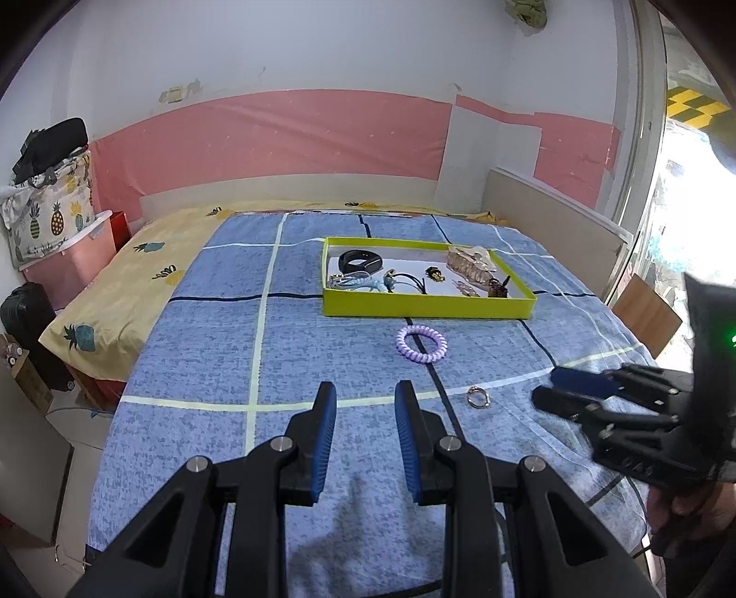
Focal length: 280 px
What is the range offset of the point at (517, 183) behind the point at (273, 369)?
By about 0.920 m.

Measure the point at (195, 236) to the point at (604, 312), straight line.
Roughly 1.418 m.

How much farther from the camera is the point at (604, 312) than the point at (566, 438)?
by 0.196 m

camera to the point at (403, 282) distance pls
0.380 m, roughly.

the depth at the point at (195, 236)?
The depth is 1.059 m.

